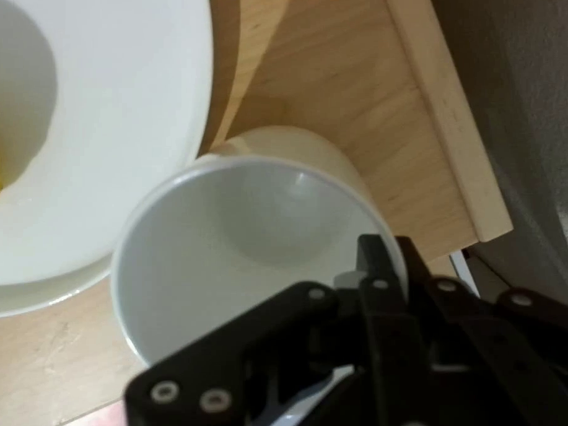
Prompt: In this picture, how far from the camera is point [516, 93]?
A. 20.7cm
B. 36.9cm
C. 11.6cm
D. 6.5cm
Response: B

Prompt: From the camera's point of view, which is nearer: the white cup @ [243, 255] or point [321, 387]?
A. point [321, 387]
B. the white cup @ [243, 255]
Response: A

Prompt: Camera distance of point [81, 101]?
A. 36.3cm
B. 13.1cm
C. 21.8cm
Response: C

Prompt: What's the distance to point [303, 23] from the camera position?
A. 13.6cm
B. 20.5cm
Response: B

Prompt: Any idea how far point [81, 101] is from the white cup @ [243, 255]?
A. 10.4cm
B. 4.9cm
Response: A

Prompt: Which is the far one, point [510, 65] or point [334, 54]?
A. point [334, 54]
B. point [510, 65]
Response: B

